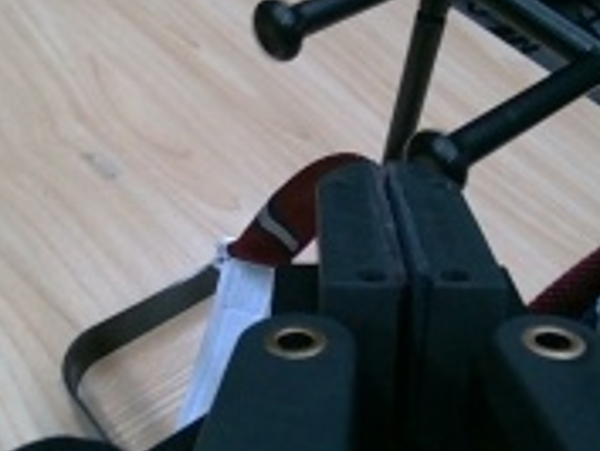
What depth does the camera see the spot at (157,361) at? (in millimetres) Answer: 289
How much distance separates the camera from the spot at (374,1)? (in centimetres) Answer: 15.5
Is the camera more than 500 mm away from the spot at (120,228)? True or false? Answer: false
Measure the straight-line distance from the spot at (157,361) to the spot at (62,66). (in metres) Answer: 0.202
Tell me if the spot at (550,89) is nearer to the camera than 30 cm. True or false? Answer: true
